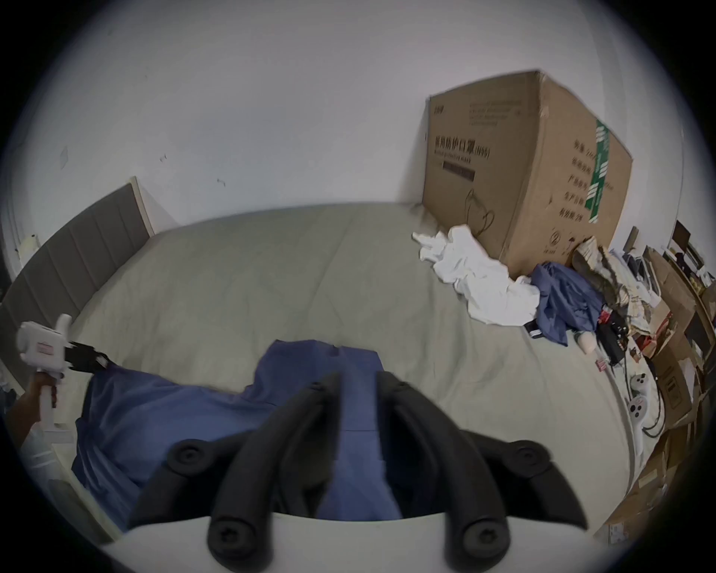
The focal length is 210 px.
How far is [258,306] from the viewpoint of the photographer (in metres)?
0.378

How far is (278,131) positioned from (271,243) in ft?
1.688

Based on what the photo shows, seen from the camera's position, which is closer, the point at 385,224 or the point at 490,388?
the point at 490,388

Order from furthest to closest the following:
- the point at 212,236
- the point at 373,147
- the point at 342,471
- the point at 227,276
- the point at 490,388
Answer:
the point at 373,147 > the point at 212,236 > the point at 227,276 > the point at 490,388 > the point at 342,471

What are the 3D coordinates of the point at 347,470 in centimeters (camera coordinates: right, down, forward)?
(-1.1, 19.4, 17.1)

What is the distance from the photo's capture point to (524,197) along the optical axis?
0.303 metres

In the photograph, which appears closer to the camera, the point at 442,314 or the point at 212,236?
the point at 442,314

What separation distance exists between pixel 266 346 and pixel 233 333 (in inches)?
3.03

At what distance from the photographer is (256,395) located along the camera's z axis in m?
0.239

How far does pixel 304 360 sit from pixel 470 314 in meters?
0.294

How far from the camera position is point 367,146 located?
750 mm

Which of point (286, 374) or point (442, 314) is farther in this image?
point (442, 314)

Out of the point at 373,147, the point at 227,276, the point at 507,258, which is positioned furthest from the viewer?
the point at 373,147

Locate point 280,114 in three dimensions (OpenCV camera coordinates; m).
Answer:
(-0.308, -0.691, 0.630)

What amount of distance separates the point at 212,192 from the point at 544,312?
127.4 cm

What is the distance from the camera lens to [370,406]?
231 mm

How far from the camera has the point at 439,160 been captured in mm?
660

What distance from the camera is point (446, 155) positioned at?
0.597 metres

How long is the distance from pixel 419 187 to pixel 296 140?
571 millimetres

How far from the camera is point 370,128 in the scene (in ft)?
2.291

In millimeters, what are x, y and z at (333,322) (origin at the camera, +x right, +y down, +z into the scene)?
(-41, 58, 351)

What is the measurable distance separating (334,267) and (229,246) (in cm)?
38.1

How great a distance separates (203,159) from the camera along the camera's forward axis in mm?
686
